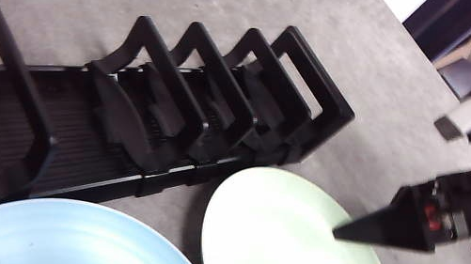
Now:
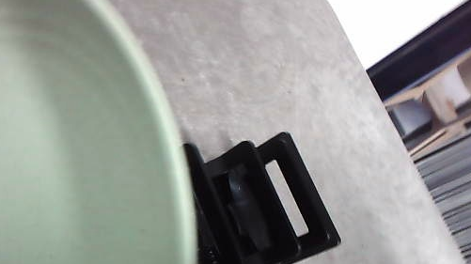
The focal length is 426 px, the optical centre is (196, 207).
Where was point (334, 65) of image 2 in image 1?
[354, 1]
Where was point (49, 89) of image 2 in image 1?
out of view
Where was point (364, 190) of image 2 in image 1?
[393, 107]
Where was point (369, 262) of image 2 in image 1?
[403, 167]
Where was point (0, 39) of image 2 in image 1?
out of view
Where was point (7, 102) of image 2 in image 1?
out of view
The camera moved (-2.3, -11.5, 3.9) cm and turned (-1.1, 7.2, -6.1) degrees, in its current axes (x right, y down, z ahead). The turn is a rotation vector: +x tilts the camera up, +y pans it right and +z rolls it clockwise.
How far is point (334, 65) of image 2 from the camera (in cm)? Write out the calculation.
Same point in image 1: (354, 1)
Lens distortion: small
Corrected for the turn = (354, 1) rotated by (1.1, -7.2, 6.1) degrees = (317, 14)
Shift in y = 14 - 65 = -51 px
Pixels from centre = 14 - 207 = -193 px
Depth = (focal length * move down - pixels from centre * move ahead) / shift = (426 * (-11.5) - (-193) * 3.9) / (-51) = (-4899 - (-752.7)) / (-51) = -4146.3 / (-51) = 81.3 cm
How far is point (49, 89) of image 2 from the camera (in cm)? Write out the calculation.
Same point in image 1: out of view, so can't triangulate
Depth: about 16.0 cm
